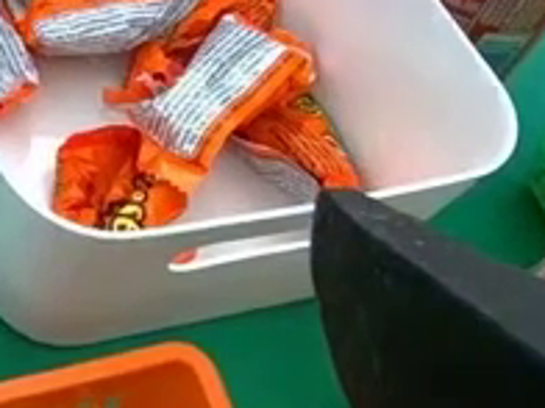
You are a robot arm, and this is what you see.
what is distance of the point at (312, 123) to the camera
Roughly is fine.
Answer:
Approximately 30 centimetres
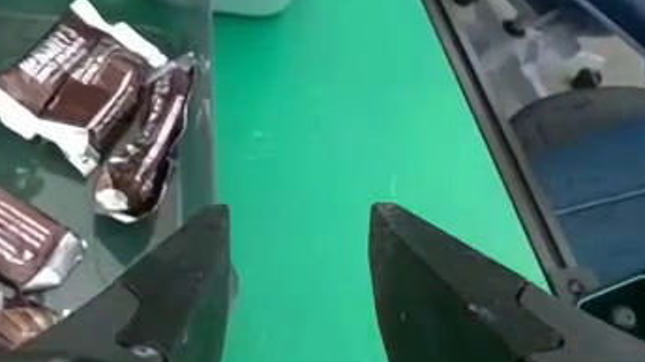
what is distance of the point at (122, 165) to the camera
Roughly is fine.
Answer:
Approximately 24 centimetres
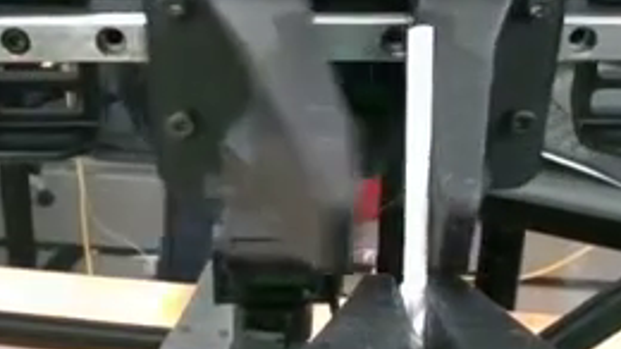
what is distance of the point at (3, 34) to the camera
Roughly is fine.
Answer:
Approximately 16 centimetres
